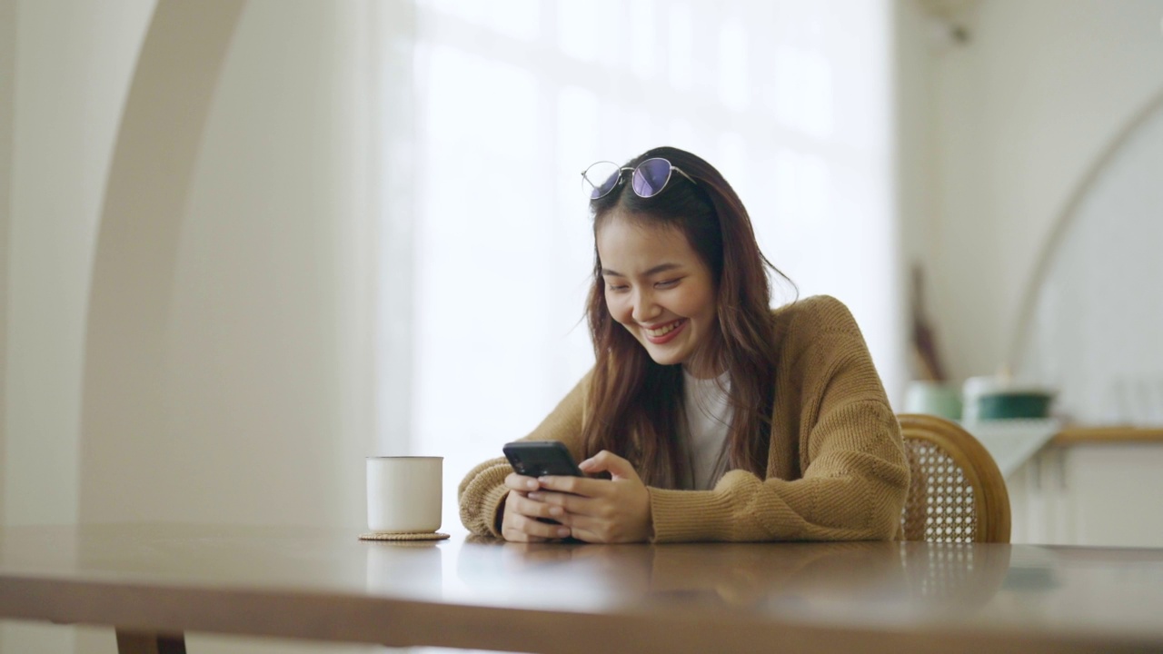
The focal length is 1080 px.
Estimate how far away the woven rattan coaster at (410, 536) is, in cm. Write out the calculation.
Edge pixels: (358, 538), (450, 536)
Physical size ≈ 10.0 cm
Size in the image = sqrt((450 - 358)^2 + (538 - 536)^2) = 92 px
Depth = focal length * physical size / size in the image = 1080 * 10.0 / 92 = 117.4 cm
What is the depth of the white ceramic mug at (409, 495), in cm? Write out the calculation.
Edge pixels: (403, 456), (403, 535)
Physical size ≈ 8.9 cm
Size in the image = 535 - 456 = 79 px
Depth = focal length * physical size / size in the image = 1080 * 8.9 / 79 = 121.7 cm
